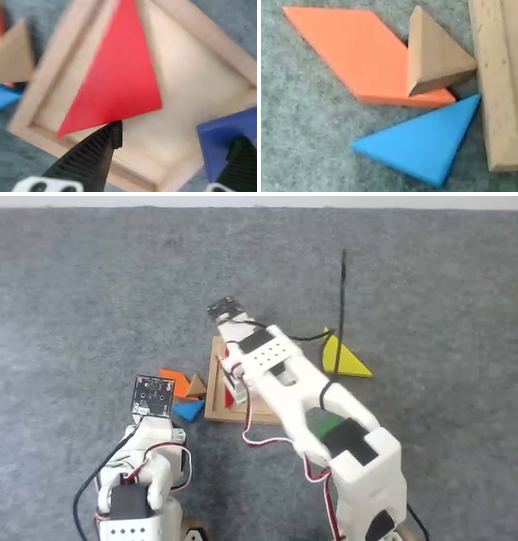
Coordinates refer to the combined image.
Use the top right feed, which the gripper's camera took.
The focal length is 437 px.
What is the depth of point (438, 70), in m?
0.148
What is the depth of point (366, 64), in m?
0.157
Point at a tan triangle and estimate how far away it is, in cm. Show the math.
Pixel: (433, 57)
Edge pixels: (407, 50), (466, 50)
Span in the image = 466 - 407 = 59 px
Physical span ≈ 2.0 cm
Distance = focal length · physical span / span in the image = 437 · 2.0 / 59 = 14.8 cm
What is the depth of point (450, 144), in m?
0.147
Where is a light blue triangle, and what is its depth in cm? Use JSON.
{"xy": [423, 141], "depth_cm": 14.9}
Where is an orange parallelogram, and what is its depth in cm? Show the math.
Pixel: (350, 48)
Edge pixels: (340, 81), (392, 32)
Span in the image = √((392 - 340)² + (81 - 32)²) = 71 px
Physical span ≈ 2.6 cm
Distance = focal length · physical span / span in the image = 437 · 2.6 / 71 = 16.0 cm
